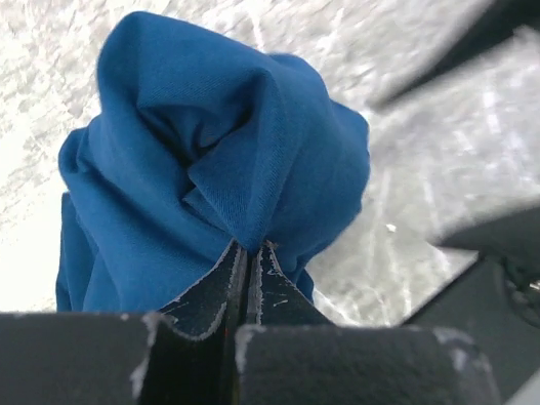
**Seen from the camera, which is farther off, the point at (x=49, y=247) or the point at (x=277, y=10)?**
point at (x=277, y=10)

**Length of the straight line joining the point at (x=277, y=10) and the point at (x=299, y=337) in cm? Number only.**
37.6

**i need the depth for the point at (x=299, y=337)
Use cm. Number only.**
3.3

**Looking from the camera, how much further away is the point at (x=48, y=284) than the point at (x=200, y=85) in cm? Number only.**
16.3

**Relative to the point at (x=275, y=275), how far back does the point at (x=34, y=255) sit in cm? Number only.**
19.7

**If you stretched a string from the point at (x=48, y=284) straight to the point at (x=34, y=255), how long would it be in cm? Number only.**
2.4

